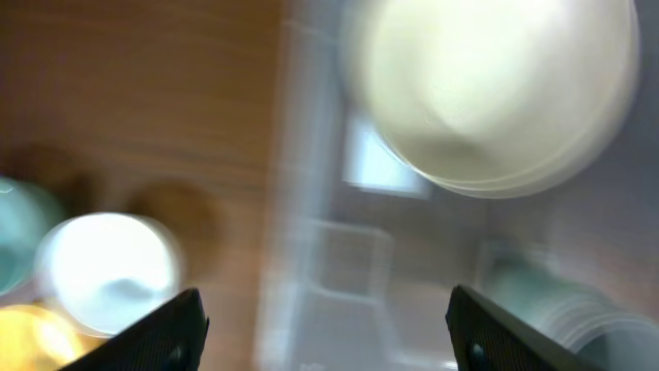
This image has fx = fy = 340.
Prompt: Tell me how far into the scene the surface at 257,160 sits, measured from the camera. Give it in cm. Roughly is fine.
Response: About 34 cm.

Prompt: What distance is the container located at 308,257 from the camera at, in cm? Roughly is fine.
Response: Somewhere near 35 cm.

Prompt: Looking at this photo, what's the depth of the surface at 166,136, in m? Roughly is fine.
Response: Its depth is about 0.35 m.

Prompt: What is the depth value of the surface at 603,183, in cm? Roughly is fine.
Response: Its depth is about 33 cm.

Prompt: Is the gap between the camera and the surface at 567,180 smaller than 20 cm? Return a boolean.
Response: false

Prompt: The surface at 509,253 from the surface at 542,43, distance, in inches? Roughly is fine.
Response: ~8 in

